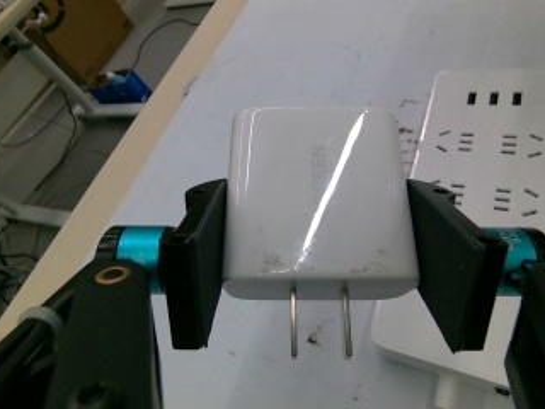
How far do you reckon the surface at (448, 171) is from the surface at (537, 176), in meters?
around 0.048 m

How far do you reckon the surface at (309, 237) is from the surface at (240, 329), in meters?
around 0.194 m

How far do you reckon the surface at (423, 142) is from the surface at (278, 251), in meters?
around 0.203 m

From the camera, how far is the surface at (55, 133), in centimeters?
around 251.4 cm

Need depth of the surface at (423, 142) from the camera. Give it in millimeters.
around 255 mm

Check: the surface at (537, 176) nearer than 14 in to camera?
yes

